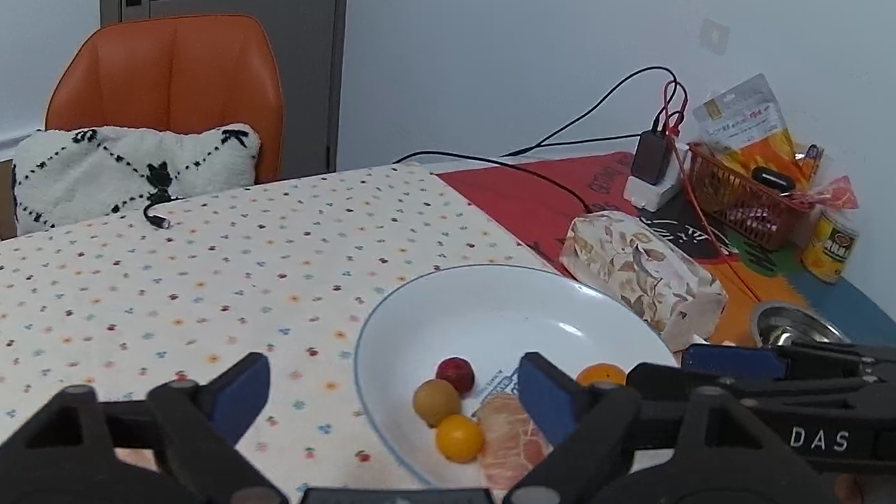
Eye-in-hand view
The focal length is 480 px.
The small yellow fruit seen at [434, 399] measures 25 millimetres across.
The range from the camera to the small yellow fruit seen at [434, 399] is 248 millimetres.
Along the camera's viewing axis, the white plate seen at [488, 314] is 331 millimetres out.
